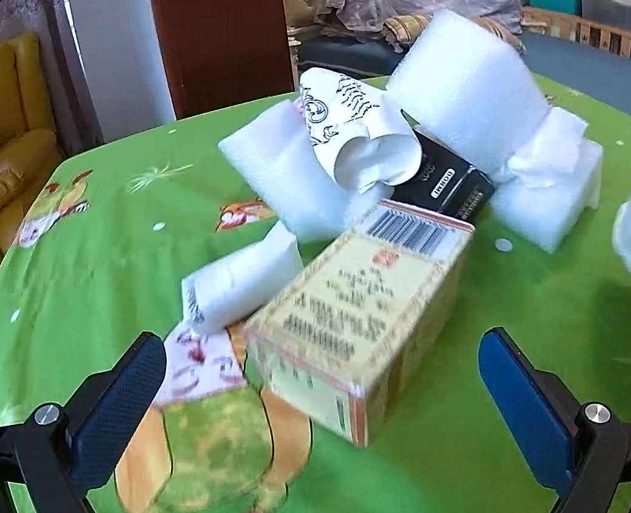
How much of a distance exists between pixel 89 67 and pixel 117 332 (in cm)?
145.6

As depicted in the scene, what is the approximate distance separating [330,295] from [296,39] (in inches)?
77.89

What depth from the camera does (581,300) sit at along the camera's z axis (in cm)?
17.8

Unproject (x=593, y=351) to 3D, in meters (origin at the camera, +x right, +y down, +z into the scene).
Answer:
(0.145, 0.053, 0.153)

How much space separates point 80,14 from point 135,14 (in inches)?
9.19

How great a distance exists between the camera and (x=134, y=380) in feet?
0.299

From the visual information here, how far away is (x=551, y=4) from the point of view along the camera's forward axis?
7.589ft

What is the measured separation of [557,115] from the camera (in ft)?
0.584

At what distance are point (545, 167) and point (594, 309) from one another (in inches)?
3.52

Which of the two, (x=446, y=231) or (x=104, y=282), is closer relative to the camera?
(x=446, y=231)

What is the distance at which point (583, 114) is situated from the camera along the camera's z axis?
1.257ft

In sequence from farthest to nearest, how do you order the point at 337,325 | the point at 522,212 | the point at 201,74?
the point at 201,74
the point at 522,212
the point at 337,325

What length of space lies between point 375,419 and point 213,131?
1.301 ft

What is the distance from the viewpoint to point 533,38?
159.7 centimetres

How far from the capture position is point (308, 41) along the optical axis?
1734 mm

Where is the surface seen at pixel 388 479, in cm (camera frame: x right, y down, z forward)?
(2.9, 9.1, 13.1)

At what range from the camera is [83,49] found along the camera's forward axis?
109.6 centimetres

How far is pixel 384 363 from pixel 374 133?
0.121m

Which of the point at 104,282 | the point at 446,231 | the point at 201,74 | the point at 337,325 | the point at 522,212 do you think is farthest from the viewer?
the point at 201,74

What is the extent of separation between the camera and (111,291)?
234 mm

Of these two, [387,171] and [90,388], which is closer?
[90,388]

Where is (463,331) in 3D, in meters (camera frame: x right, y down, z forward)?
(0.076, 0.040, 0.180)
